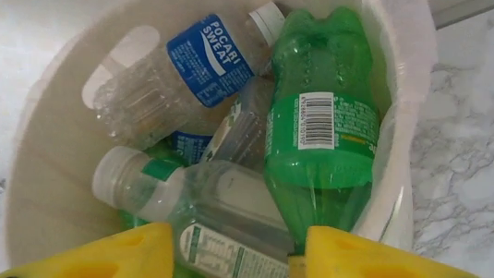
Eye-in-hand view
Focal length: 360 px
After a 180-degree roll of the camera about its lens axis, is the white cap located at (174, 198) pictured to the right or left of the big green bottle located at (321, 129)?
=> right
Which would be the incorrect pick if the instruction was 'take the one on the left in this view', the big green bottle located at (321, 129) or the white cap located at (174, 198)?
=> the big green bottle
